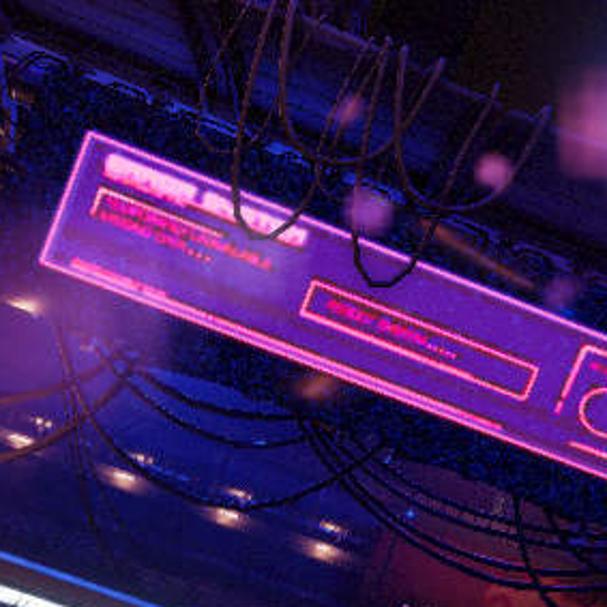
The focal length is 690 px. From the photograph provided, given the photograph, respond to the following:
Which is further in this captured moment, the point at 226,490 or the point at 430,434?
the point at 226,490

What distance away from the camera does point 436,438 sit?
13.4m

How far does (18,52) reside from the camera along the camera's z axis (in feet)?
47.6

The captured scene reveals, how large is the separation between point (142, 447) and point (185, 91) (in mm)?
26616

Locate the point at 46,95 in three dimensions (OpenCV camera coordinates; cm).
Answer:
(-445, -377, 1284)

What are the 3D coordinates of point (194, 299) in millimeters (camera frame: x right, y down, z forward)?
(-1890, -181, 13377)

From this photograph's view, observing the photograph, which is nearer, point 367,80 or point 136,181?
point 367,80

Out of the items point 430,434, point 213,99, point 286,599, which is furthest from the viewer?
point 286,599

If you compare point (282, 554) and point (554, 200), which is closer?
point (554, 200)

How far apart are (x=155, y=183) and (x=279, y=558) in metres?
27.2

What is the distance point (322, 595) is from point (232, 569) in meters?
4.50

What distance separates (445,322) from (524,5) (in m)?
67.1

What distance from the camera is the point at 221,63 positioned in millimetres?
11330

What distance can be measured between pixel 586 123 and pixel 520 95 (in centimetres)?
2267

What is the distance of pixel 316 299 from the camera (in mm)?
13039

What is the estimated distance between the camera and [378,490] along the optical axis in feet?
118

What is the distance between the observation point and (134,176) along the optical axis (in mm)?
12975

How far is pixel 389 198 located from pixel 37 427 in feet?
93.8

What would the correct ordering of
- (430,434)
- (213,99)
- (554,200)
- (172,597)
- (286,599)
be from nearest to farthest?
(554,200) → (213,99) → (430,434) → (172,597) → (286,599)

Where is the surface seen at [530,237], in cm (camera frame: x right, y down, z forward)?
(430, -125, 1243)

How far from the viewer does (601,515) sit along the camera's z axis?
13.3m

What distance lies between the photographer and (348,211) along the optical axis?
12.5 m

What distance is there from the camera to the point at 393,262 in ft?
41.5
